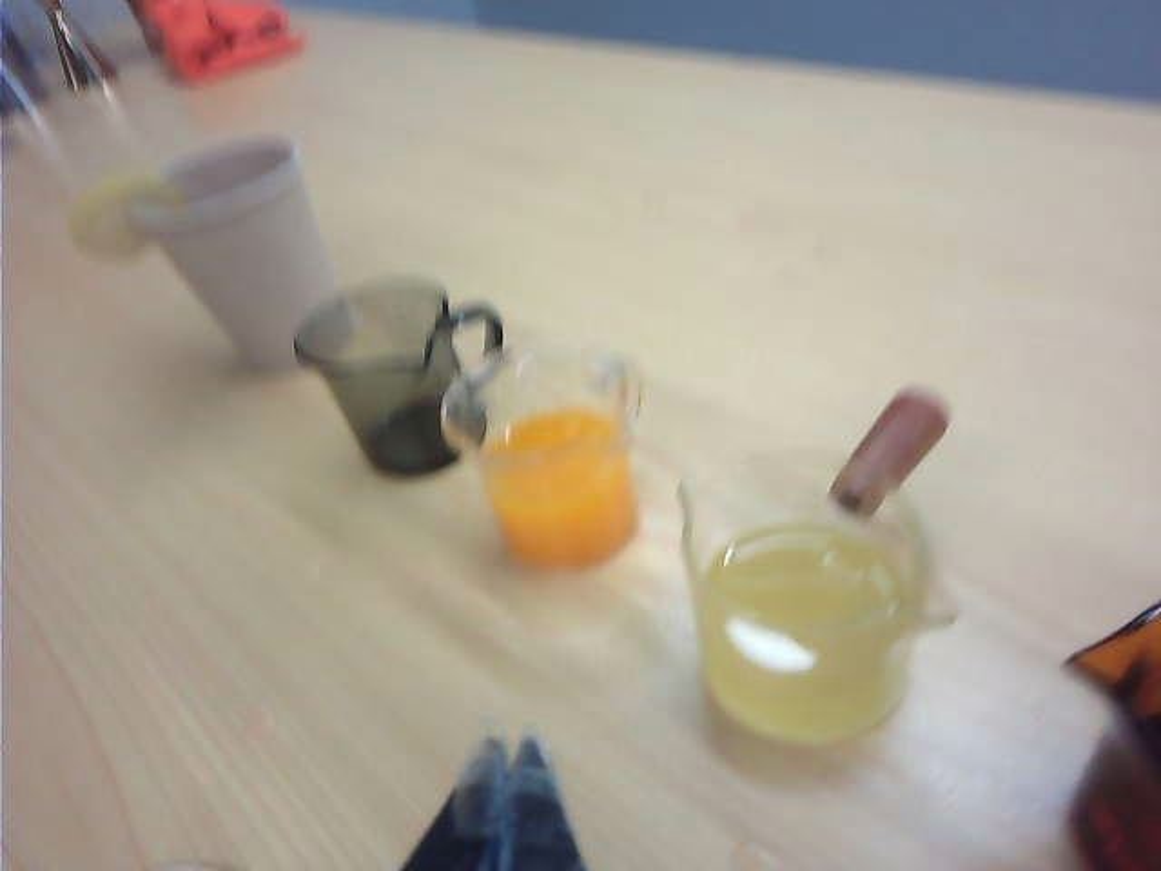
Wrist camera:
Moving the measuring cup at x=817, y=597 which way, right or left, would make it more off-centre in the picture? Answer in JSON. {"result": "right"}
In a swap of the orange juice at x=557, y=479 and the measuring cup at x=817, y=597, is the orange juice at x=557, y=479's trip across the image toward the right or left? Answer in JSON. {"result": "right"}
